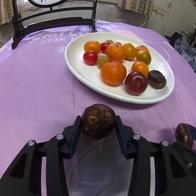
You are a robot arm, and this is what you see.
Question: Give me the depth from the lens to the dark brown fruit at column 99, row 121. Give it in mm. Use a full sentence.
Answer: Measured from the camera, the dark brown fruit at column 99, row 121 is 103mm away.

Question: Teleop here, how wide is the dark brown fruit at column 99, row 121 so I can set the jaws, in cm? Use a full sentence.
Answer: Side to side, the width of the dark brown fruit at column 99, row 121 is about 3.9cm.

